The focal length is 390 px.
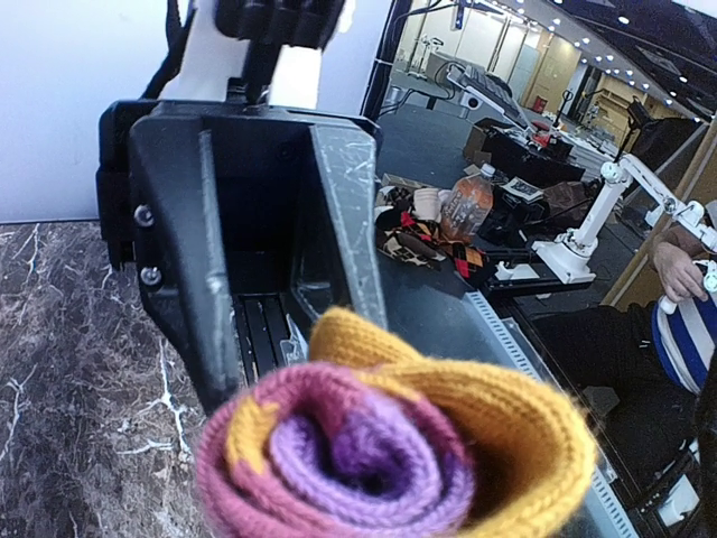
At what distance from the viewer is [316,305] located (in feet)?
0.430

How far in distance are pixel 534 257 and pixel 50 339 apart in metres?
1.064

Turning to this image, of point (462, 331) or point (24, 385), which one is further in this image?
point (462, 331)

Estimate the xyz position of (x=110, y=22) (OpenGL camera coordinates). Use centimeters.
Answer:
(-43.0, 44.4, -49.8)

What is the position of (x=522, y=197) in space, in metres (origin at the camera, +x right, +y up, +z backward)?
(1.386, 0.581, -2.835)

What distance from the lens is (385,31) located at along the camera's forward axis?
0.671 meters

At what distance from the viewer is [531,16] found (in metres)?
4.526

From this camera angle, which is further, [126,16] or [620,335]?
[620,335]

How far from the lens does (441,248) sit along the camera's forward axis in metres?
0.832

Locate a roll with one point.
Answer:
(381,448)

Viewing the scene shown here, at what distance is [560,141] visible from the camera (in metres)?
3.232

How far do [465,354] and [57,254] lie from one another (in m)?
0.758

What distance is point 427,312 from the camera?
69.7 cm

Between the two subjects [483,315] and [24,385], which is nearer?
[24,385]

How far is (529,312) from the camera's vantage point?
2.543ft

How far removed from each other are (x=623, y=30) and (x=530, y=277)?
5856 mm

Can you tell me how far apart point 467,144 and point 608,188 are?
327.3 cm

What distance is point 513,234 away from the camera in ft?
9.224
